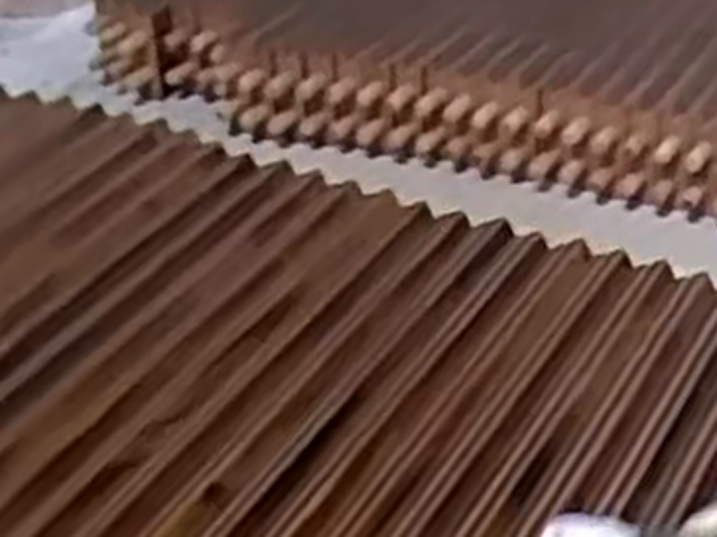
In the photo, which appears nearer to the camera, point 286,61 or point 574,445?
point 574,445

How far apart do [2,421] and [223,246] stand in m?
0.118

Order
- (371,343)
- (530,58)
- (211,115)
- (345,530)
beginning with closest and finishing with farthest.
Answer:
(345,530), (371,343), (530,58), (211,115)

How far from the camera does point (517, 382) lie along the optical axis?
20.91 inches

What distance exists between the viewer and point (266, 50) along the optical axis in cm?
75.8

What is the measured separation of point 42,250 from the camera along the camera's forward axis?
0.616 metres

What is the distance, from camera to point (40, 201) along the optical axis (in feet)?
2.120

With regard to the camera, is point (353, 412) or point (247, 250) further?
point (247, 250)

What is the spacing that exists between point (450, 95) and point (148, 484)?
0.293 m

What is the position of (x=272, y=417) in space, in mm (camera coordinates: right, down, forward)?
(-29, 52, 523)

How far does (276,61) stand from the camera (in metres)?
0.758

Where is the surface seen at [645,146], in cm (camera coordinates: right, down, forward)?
(13.4, -5.7, 68.8)

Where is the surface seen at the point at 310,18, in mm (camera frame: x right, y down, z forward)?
(-28, -147, 874)

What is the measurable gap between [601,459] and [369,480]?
0.077 metres

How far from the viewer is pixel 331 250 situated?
605mm

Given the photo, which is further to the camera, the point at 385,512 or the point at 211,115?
the point at 211,115

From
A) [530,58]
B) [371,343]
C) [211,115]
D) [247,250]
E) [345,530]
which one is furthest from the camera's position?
[211,115]

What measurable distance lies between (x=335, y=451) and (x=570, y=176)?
26.0 centimetres

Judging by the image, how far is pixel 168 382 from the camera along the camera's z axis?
1.789 feet

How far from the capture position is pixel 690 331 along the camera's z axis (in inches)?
21.58

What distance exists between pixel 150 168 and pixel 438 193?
0.159 meters

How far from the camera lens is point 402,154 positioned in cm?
75.5

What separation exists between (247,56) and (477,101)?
0.127m
